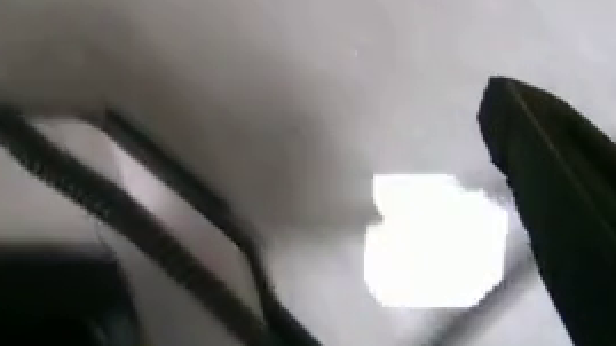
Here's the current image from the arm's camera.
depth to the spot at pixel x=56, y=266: 20.3 inches.
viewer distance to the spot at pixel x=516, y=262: 31.3 inches.
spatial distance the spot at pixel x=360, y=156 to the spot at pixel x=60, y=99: 11.9 inches.
